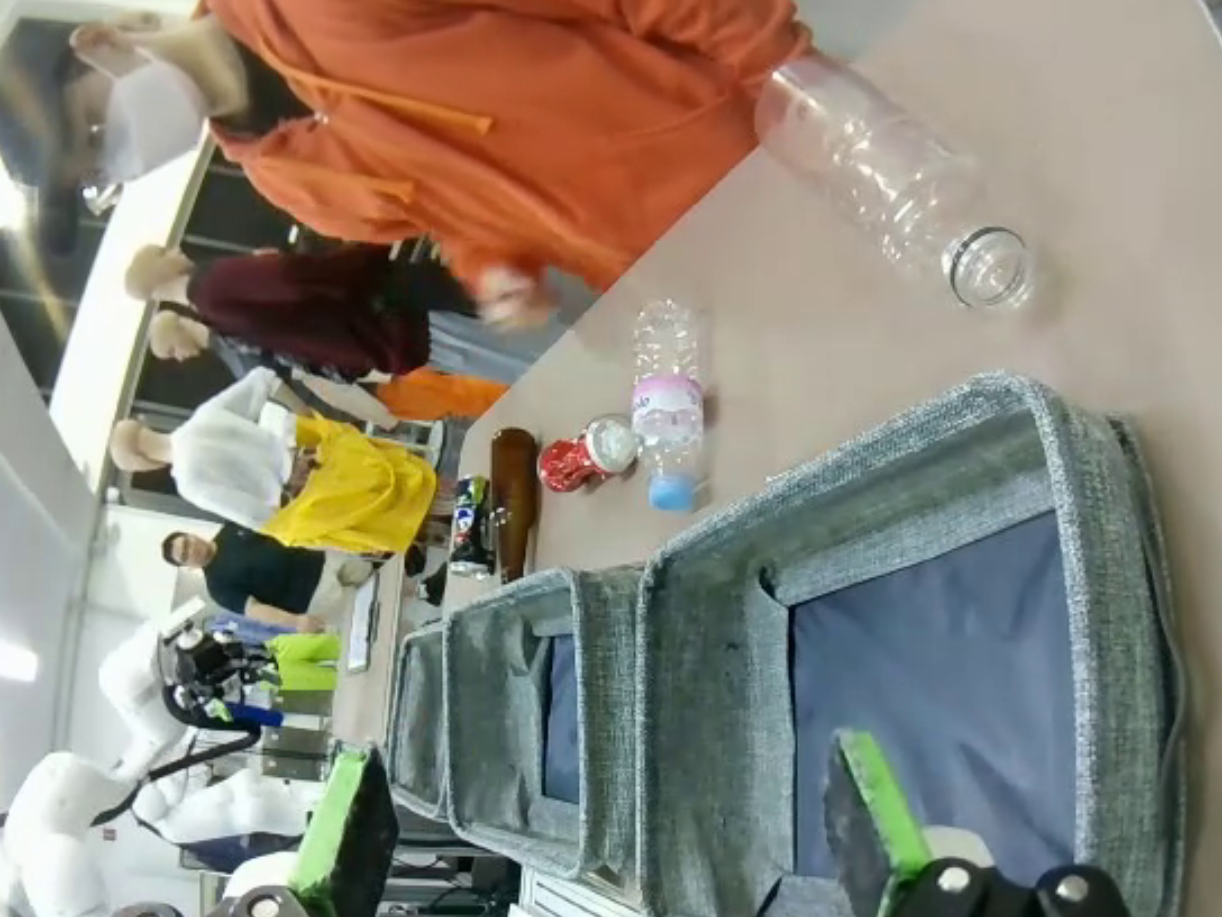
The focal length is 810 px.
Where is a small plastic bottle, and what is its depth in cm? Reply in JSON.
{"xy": [666, 336], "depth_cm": 65.1}
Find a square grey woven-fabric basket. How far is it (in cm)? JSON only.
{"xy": [497, 691], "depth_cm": 81.1}
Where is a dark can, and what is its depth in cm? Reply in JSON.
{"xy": [472, 540], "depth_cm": 98.9}
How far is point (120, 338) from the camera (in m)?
4.990
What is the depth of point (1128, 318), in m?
0.285
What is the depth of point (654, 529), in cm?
67.0
